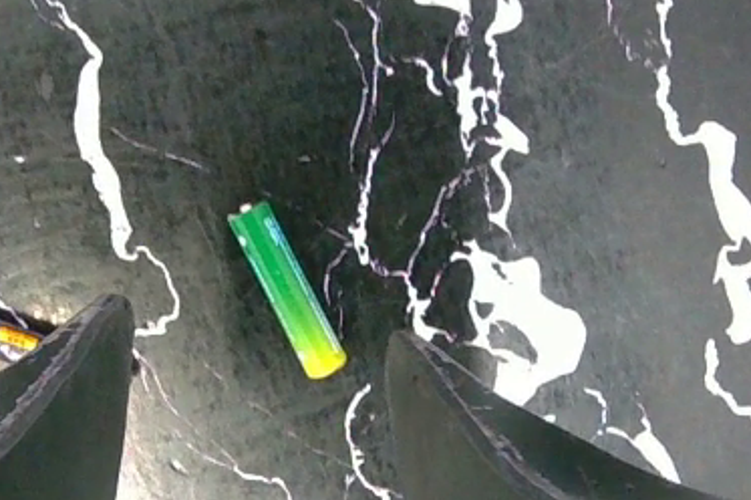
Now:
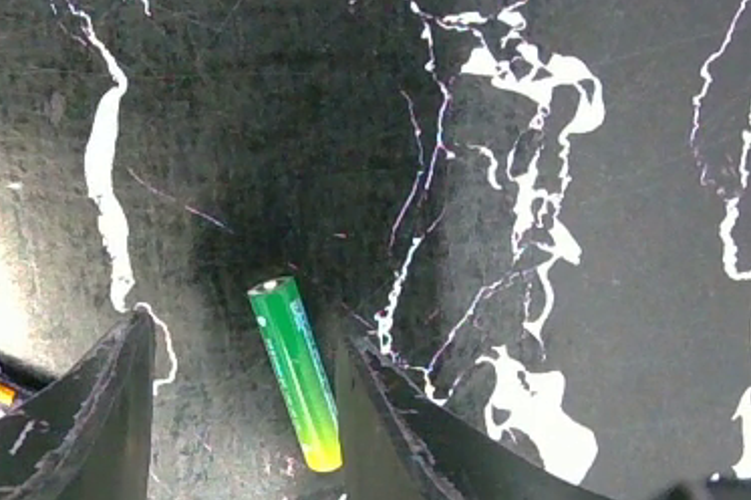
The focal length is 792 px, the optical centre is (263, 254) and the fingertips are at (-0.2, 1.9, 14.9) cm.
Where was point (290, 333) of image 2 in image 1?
[268, 248]
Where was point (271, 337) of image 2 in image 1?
[252, 255]
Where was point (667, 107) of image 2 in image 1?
out of view
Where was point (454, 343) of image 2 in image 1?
[426, 245]
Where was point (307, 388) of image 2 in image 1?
[293, 299]
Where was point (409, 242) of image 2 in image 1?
[367, 156]
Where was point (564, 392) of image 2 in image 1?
[541, 277]
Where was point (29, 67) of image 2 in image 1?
[19, 55]
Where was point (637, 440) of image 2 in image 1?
[623, 316]
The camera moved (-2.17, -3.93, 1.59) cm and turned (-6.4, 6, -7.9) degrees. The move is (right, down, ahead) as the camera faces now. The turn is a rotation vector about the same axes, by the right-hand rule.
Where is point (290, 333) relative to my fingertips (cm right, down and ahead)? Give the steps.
Same point in image 1: (268, 248)
Lens distortion: small
Corrected for the turn = (268, 248) rotated by (6.4, -6, 7.9) degrees = (192, 154)
Parallax in y = 154 - 333 = -179 px
Pixels from centre = 154 - 254 = -100 px
Depth = (focal length * move down - pixels from centre * move ahead) / parallax = (792 * (-3.93) - (-100) * 1.59) / (-179) = (-3112.56 - (-159)) / (-179) = -2953.56 / (-179) = 16.5 cm
Right of the camera = (x - centre x) * depth / focal length = (290 - 263) * 16.5 / 792 = 0.6 cm
Down from the camera = (y - centre y) * depth / focal length = (333 - 254) * 16.5 / 792 = 1.6 cm
From the fingertips = (right, down, depth) - fingertips = (0.6, 1.6, 16.5) - (-0.2, 1.9, 14.9) = (0.8, -0.3, 1.6) cm
Would closing now pinch that exact spot? maybe
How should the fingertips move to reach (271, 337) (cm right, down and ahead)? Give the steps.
Same point in image 1: (252, 255)
Lens distortion: small
Corrected for the turn = (252, 255) rotated by (6.4, -6, 7.9) degrees = (175, 159)
Parallax in y = 159 - 337 = -178 px
Pixels from centre = 159 - 254 = -95 px
Depth = (focal length * move down - pixels from centre * move ahead) / parallax = (792 * (-3.93) - (-95) * 1.59) / (-178) = (-3112.56 - (-151.05)) / (-178) = -2961.51 / (-178) = 16.6 cm
Right of the camera = (x - centre x) * depth / focal length = (271 - 263) * 16.6 / 792 = 0.2 cm
Down from the camera = (y - centre y) * depth / focal length = (337 - 254) * 16.6 / 792 = 1.7 cm
From the fingertips = (right, down, depth) - fingertips = (0.2, 1.7, 16.6) - (-0.2, 1.9, 14.9) = (0.4, -0.2, 1.7) cm
Would closing now pinch that exact spot? maybe
